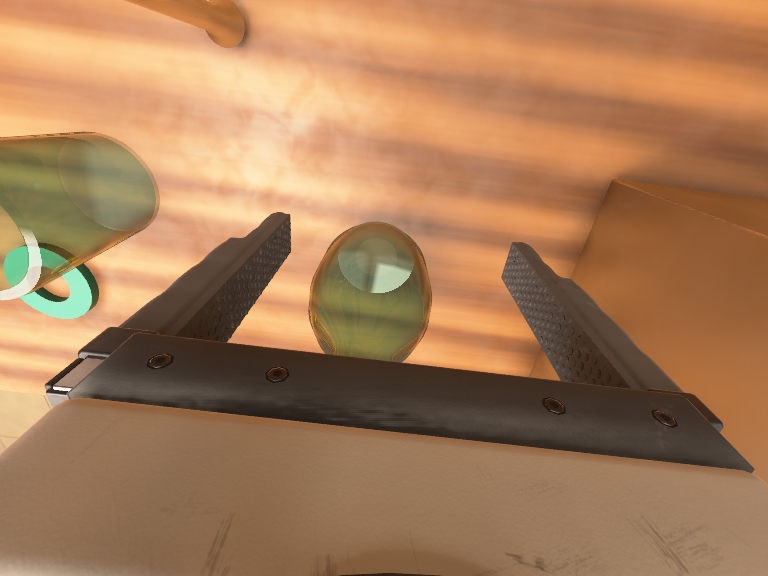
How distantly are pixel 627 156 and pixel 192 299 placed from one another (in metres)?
0.337

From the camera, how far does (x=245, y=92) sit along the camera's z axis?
276 mm

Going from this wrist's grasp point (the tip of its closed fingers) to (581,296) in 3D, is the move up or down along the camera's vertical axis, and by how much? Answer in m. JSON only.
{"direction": "down", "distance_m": 0.028}

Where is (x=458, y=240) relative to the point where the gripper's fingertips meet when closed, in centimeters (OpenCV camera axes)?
(6.1, -2.0, 12.2)

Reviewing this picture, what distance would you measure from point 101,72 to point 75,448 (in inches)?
13.40

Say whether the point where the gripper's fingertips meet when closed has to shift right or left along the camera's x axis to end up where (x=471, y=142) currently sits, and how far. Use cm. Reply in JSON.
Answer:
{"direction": "right", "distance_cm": 6.3}

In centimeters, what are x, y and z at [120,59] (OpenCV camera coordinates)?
(-20.3, -17.6, 26.8)

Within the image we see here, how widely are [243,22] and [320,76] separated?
0.202 ft

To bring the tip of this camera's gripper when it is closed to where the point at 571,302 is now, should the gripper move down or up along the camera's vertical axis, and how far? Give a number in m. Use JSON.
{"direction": "down", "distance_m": 0.030}

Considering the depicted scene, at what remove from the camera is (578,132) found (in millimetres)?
281

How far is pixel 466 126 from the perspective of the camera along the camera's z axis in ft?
0.924

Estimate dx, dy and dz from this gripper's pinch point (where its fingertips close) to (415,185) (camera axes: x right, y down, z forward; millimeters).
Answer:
(19, -66, 99)

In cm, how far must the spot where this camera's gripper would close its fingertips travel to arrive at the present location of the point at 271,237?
7.4

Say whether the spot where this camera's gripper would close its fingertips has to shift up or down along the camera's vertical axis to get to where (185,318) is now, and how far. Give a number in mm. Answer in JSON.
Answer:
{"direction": "down", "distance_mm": 34}

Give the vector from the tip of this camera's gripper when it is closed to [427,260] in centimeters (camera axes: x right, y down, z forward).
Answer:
(3.3, -0.2, 13.3)

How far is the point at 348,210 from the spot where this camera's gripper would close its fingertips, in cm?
12.8

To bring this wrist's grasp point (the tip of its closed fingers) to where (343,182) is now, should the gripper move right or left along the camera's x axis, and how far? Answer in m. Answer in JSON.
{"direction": "left", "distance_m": 0.045}

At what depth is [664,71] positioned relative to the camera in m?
0.260

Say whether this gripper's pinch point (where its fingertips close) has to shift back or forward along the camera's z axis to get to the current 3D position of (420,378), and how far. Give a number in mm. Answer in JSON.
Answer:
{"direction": "back", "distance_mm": 130}

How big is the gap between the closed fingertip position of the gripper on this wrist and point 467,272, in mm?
156
